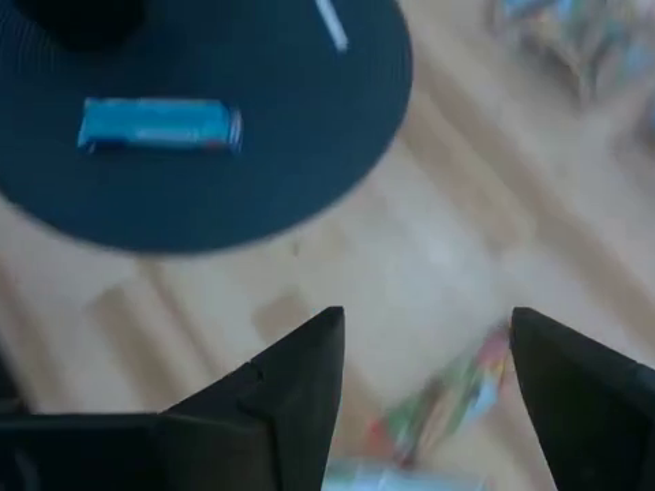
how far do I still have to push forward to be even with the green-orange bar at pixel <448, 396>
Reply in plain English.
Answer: Close to 15 cm.
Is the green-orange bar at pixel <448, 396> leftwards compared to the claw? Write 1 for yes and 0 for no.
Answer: 0
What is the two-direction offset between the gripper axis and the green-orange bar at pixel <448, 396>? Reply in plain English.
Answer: You'd move 3 cm right and 14 cm down.
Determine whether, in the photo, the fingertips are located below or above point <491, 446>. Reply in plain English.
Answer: The fingertips appear above point <491, 446> in the photo.
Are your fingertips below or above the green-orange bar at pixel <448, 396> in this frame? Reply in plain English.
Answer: In the frame, the fingertips are above the green-orange bar at pixel <448, 396>.
